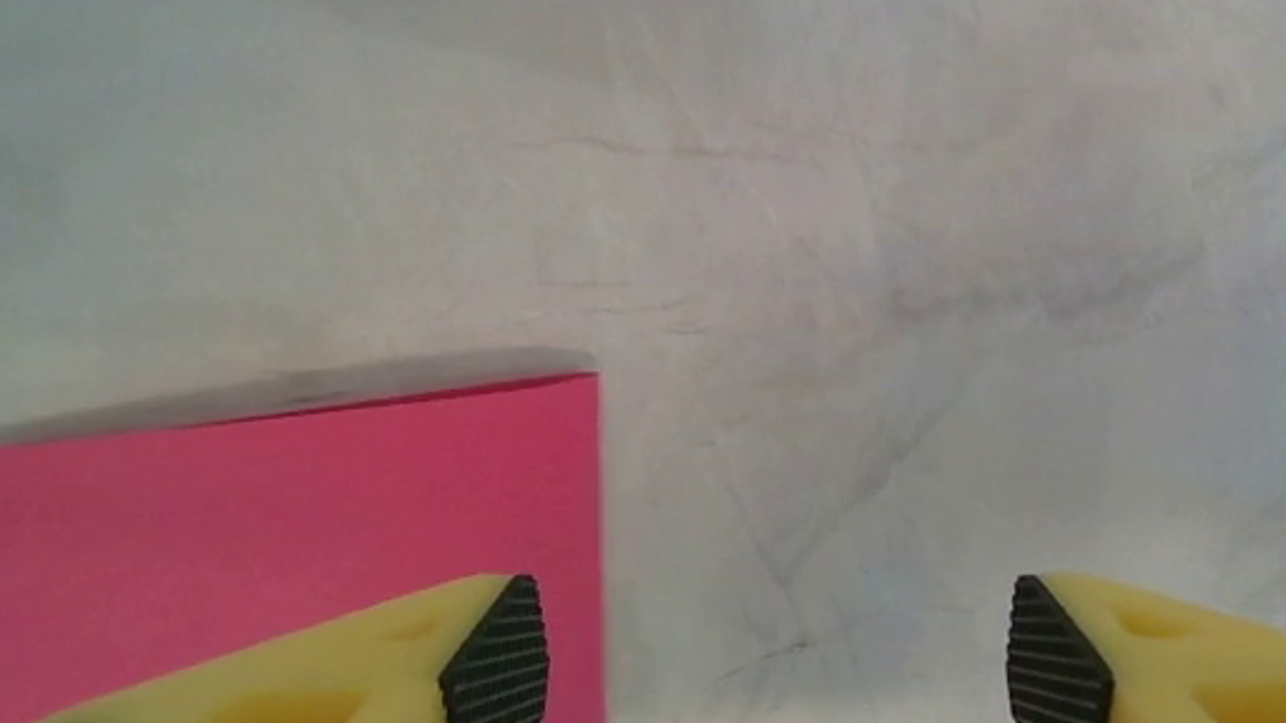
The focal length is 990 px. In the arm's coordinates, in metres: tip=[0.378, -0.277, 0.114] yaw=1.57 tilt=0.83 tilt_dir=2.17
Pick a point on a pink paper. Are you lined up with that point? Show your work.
Pink paper: pixel (141, 556)
Where the gripper would land, going straight down: (391, 454)
Offset right in the image ~ -0.036 m
Offset up in the image ~ -0.009 m
Image right, in the arm's axes = (cos(yaw), sin(yaw)) = (cos(1.57), sin(1.57)) = (0.001, 1.000)
Image up, in the arm's axes = (-sin(yaw), cos(yaw)) = (-1.000, 0.001)
Move = offset right * image right + offset up * image up = -0.036 * (0.001, 1.000) + (-0.009) * (-1.000, 0.001) = (0.009, -0.036) m
New position = tip + move = (0.378, -0.277) + (0.009, -0.036) = (0.387, -0.313) m
Length of the move = sqrt(0.009**2 + (-0.036)**2) = 0.037 m
Lined up (within 0.02 m)? 0.037 >= 0.02, so no
